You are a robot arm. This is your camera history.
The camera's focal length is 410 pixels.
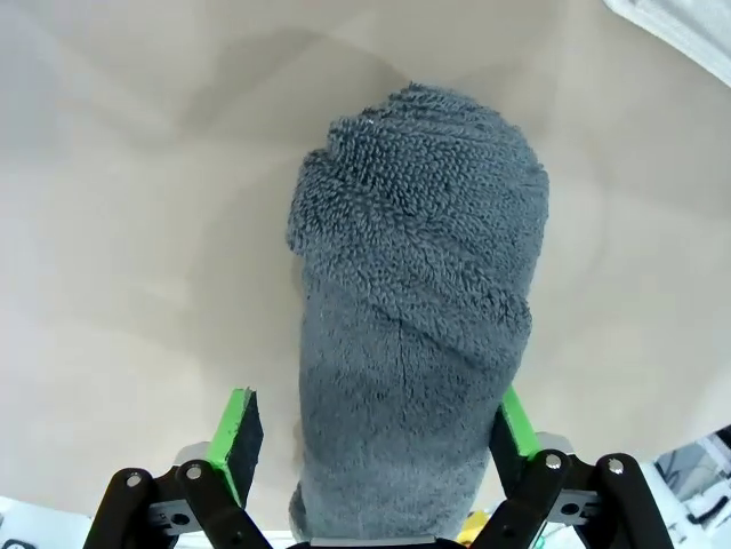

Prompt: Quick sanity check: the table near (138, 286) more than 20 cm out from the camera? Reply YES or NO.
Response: NO

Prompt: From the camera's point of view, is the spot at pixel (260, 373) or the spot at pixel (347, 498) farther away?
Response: The spot at pixel (260, 373)

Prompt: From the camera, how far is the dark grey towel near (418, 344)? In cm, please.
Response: About 10.9 cm

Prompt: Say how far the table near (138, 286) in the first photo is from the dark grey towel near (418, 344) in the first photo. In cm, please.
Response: About 11.7 cm

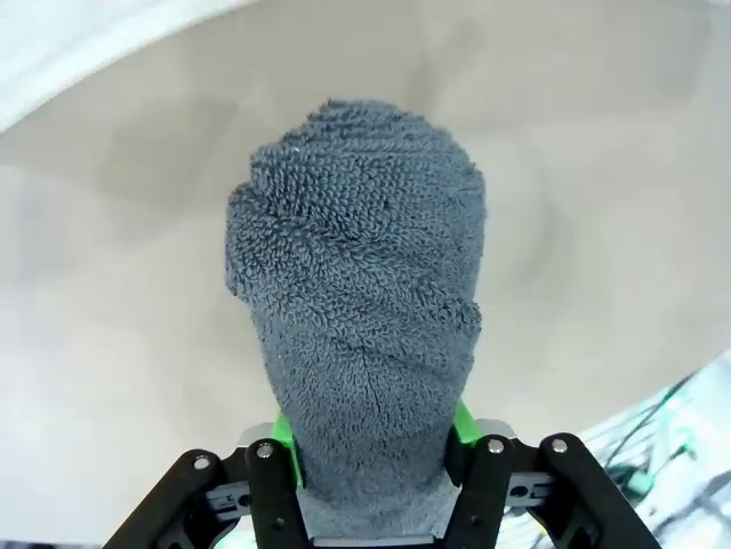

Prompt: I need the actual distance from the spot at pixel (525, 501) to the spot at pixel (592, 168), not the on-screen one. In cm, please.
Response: About 19.7 cm

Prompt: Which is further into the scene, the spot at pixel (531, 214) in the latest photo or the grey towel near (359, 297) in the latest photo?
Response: The spot at pixel (531, 214) in the latest photo

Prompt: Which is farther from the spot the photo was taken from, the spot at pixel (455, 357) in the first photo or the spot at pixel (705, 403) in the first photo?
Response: The spot at pixel (705, 403) in the first photo

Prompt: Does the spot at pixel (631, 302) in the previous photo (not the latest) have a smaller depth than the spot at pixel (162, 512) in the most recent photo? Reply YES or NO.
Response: NO

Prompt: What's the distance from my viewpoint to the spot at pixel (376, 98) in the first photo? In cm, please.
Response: About 14.4 cm

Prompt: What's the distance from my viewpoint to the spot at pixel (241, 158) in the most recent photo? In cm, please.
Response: About 19.5 cm

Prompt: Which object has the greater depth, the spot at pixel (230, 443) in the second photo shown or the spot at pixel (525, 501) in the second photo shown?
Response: The spot at pixel (230, 443) in the second photo shown

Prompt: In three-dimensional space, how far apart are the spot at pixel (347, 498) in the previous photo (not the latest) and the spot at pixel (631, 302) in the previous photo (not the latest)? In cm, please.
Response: About 19.2 cm

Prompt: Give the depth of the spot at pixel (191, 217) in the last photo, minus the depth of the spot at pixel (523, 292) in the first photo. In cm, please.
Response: 8.5 cm

